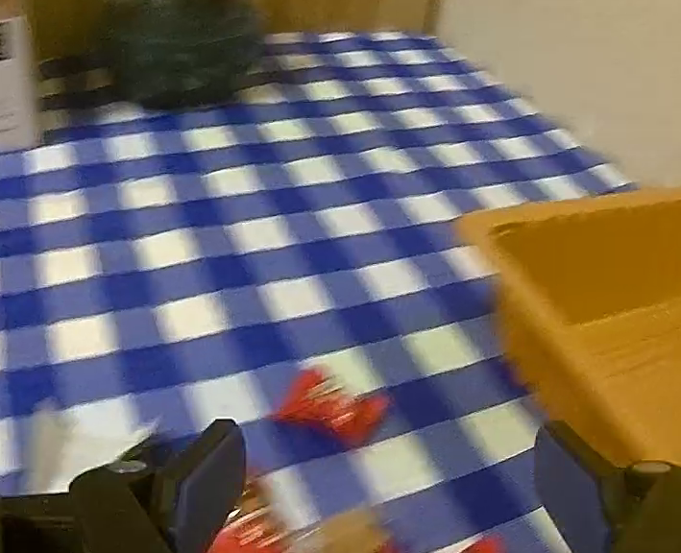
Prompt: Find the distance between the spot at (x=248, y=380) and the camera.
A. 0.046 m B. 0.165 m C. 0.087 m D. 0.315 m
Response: D

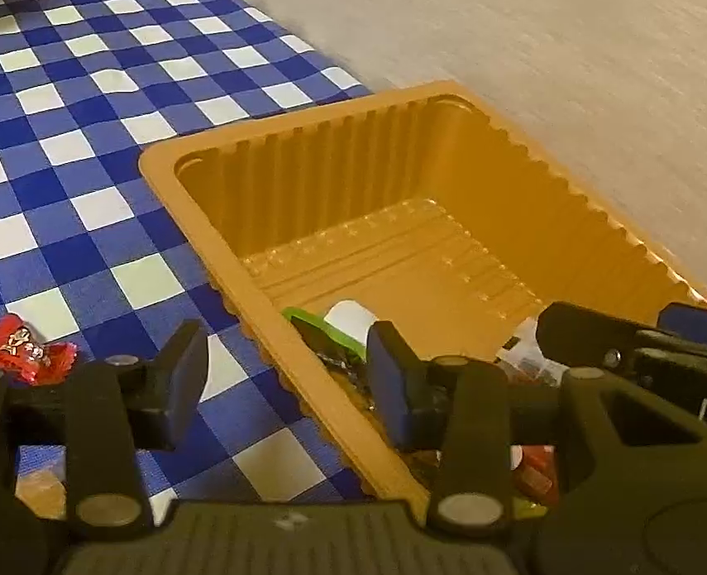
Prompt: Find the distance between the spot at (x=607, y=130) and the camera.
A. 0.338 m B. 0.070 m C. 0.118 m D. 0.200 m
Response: A

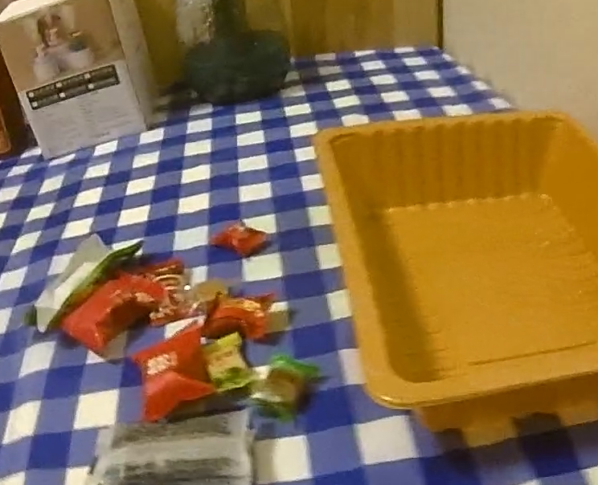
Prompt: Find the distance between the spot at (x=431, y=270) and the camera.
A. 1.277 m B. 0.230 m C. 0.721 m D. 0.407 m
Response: D

